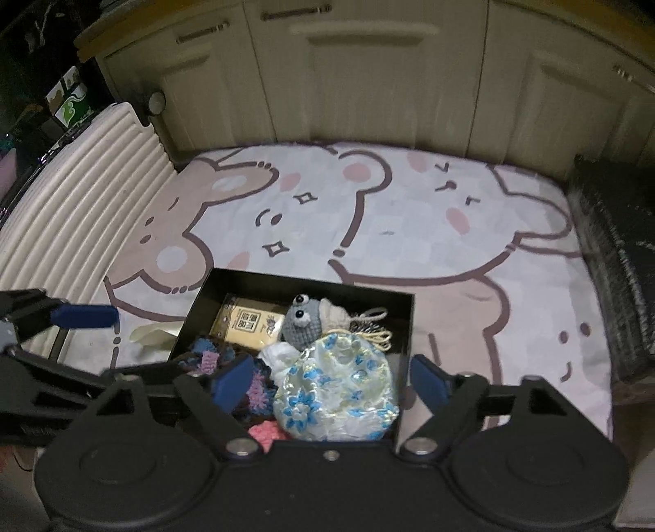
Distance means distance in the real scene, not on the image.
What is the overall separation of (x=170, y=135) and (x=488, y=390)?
27.33 inches

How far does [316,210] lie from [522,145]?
1.171 ft

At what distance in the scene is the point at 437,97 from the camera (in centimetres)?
37.8

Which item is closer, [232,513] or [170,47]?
[232,513]

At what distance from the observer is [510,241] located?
0.353 metres

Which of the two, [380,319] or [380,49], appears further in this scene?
[380,49]

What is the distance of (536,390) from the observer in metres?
0.073

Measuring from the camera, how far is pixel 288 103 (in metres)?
0.446

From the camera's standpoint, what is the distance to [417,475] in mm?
47

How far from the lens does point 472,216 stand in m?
0.381

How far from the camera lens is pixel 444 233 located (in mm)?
369

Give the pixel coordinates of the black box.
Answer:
(403, 327)

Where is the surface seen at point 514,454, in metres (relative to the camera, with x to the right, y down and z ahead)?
(0.037, 0.035, 0.047)

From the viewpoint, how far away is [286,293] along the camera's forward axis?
287 mm

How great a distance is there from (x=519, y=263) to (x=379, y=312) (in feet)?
0.684

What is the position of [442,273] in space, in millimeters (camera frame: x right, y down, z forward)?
(124, -12, 334)

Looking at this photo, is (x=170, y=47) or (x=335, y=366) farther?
(x=170, y=47)

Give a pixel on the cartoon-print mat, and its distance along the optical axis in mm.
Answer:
(409, 213), 392 mm

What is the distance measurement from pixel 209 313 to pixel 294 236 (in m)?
0.152
